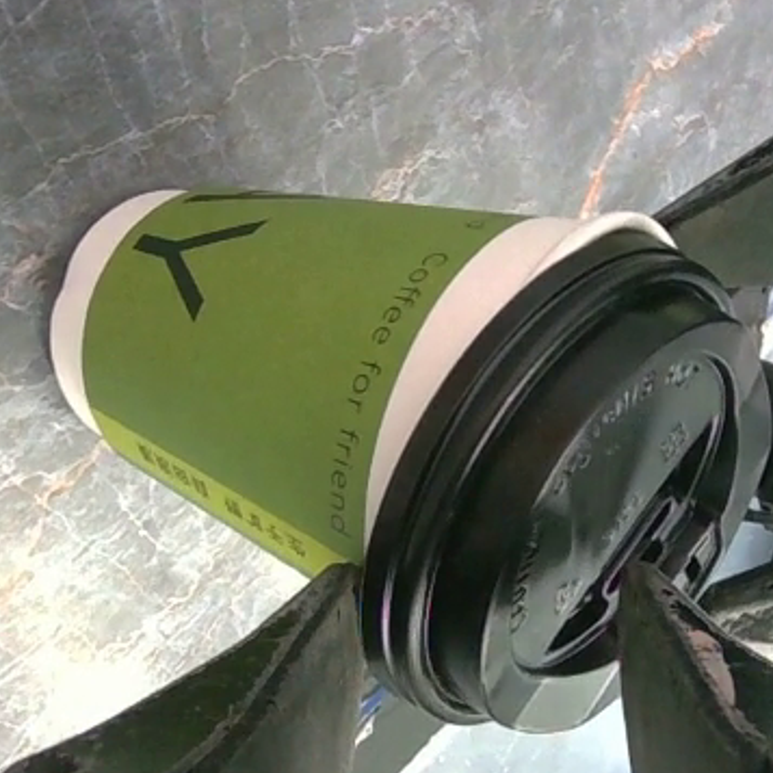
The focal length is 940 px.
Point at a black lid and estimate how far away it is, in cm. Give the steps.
Position in the image: (583, 462)
Opposite edges: (430, 708), (706, 272)
Size in the image = sqrt((706 - 430)^2 + (708 - 272)^2) = 516 px
True size ≈ 8.0 cm
Distance from the camera = focal length * true size / size in the image = 940 * 8.0 / 516 = 14.6 cm
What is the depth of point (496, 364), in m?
0.129
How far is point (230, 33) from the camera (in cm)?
20.5
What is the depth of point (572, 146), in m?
0.328
